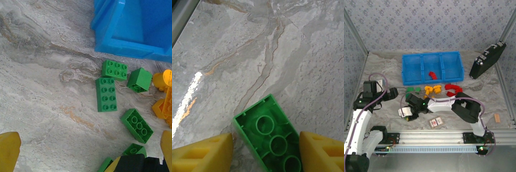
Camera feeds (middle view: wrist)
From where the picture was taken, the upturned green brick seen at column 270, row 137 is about 91 mm away.
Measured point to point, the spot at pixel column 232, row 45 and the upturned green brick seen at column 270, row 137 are 85 mm apart.
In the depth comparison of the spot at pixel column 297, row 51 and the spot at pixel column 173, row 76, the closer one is the spot at pixel column 173, row 76.
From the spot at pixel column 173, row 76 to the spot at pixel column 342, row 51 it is 163 mm.
